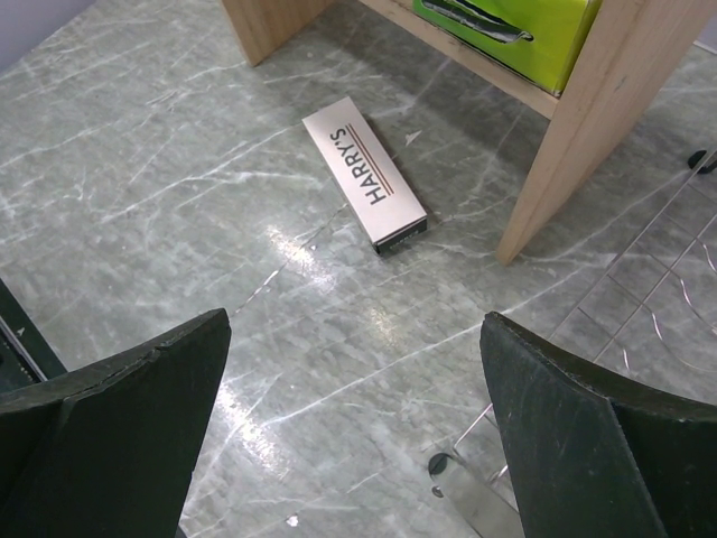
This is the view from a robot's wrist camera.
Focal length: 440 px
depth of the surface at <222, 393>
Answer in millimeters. 405 mm
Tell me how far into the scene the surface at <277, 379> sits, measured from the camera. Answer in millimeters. 404 mm
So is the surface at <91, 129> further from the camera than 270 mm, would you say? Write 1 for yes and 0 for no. 1
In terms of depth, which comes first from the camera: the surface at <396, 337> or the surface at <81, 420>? The surface at <81, 420>
